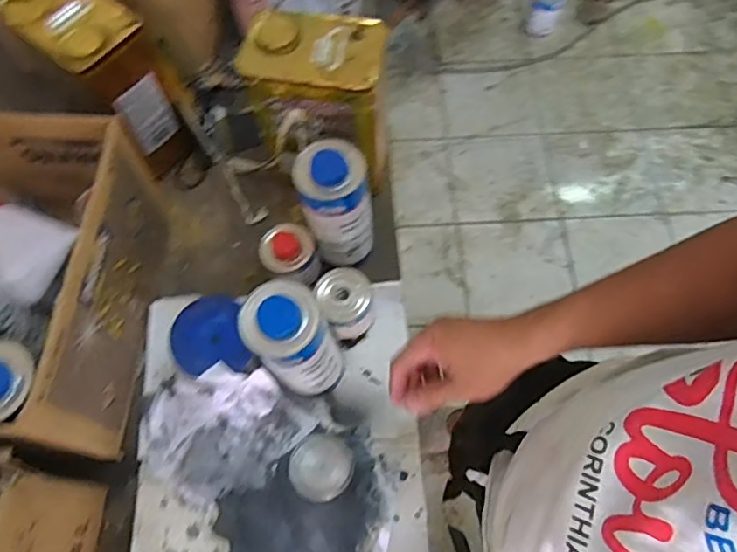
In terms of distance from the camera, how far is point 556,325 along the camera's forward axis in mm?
463

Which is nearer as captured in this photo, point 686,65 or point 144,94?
point 144,94

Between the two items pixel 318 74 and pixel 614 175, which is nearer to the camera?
pixel 318 74

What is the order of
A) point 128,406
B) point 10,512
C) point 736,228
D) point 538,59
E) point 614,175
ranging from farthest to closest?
1. point 538,59
2. point 614,175
3. point 128,406
4. point 10,512
5. point 736,228

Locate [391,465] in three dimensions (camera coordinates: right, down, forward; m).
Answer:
(0.028, 0.235, 0.702)

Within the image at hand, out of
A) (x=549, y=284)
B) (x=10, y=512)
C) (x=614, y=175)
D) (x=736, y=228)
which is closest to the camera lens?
(x=736, y=228)

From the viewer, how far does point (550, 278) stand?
153.4 cm

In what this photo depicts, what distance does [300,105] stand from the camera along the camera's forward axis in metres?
0.690

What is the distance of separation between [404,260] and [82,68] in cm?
100.2

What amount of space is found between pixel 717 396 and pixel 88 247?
1.966 ft

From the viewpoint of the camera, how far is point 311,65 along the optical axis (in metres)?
0.652

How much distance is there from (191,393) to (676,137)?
1.693 metres

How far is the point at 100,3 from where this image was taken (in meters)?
0.698

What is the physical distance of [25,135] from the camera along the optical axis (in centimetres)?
71.0

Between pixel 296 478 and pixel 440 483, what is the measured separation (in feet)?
2.367

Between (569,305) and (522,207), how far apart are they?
3.992ft

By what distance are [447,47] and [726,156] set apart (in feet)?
3.149

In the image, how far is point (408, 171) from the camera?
1.712 m

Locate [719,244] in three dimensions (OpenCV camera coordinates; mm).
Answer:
(259, -24, 416)

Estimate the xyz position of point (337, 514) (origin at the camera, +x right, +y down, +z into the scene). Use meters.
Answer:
(-0.037, 0.282, 0.669)

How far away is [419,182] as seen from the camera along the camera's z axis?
1693 mm

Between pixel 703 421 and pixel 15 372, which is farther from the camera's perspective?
pixel 15 372

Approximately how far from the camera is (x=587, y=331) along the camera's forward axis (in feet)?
1.497
